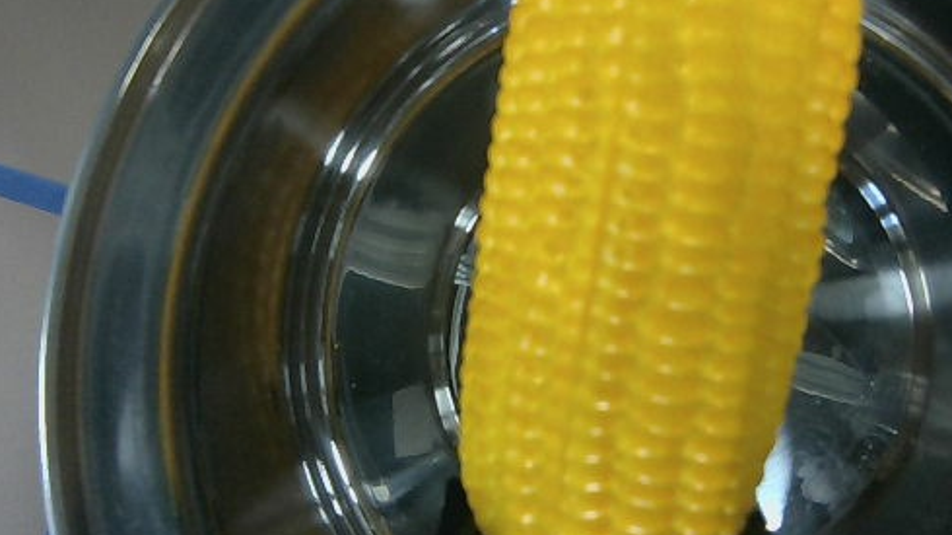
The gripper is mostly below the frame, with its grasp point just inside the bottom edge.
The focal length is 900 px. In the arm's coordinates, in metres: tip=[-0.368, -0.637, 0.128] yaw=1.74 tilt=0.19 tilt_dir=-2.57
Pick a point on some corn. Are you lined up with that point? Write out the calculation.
Corn: pixel (679, 76)
Where the gripper would land: (591, 530)
Offset right in the image ≈ 0.012 m
Offset up in the image ≈ 0.069 m
Image right, in the arm's axes = (cos(yaw), sin(yaw)) = (cos(1.74), sin(1.74)) = (-0.168, 0.986)
Image up, in the arm's axes = (-sin(yaw), cos(yaw)) = (-0.986, -0.168)
Move = offset right * image right + offset up * image up = 0.012 * (-0.168, 0.986) + 0.069 * (-0.986, -0.168) = (-0.070, 0.000) m
Target = tip + move = (-0.368, -0.637) + (-0.070, 0.000) = (-0.438, -0.637) m
Distance to move = sqrt((-0.070)^2 + 0.000^2) = 0.070 m
Lined up (within 0.02 m)? 0.070 >= 0.02, so no
